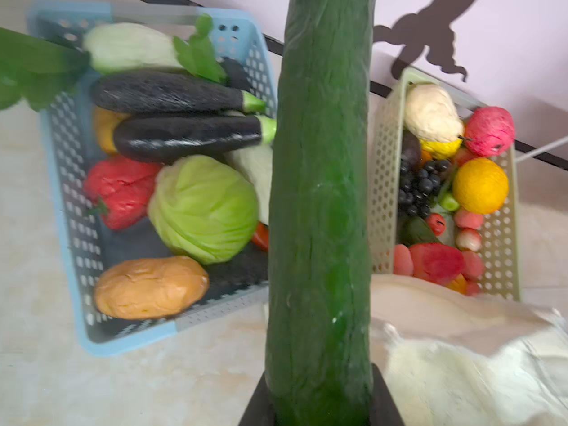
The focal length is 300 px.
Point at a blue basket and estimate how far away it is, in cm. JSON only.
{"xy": [96, 248], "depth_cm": 29.1}
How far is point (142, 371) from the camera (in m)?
0.302
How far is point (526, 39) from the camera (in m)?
0.451
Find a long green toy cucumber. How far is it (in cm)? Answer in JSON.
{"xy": [318, 366], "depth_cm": 7.3}
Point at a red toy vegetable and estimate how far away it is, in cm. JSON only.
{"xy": [120, 180], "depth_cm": 27.7}
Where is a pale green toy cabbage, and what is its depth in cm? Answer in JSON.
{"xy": [204, 199], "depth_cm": 25.7}
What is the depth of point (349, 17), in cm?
8.6
